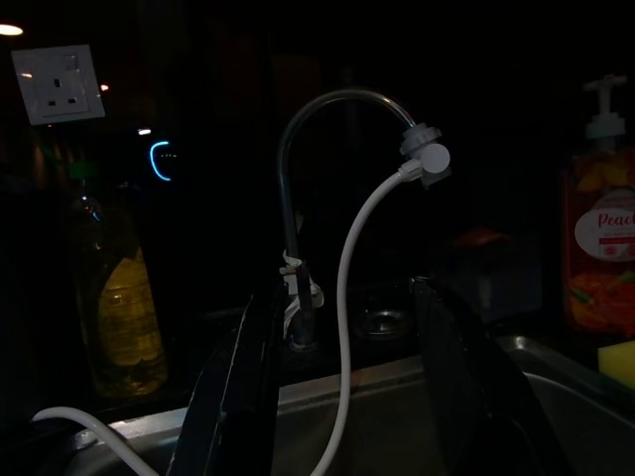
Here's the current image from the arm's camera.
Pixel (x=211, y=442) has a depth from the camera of 6.1 cm.
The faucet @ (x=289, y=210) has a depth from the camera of 45.5 cm.
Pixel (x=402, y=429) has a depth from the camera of 44.1 cm.
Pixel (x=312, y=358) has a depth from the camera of 46.8 cm.
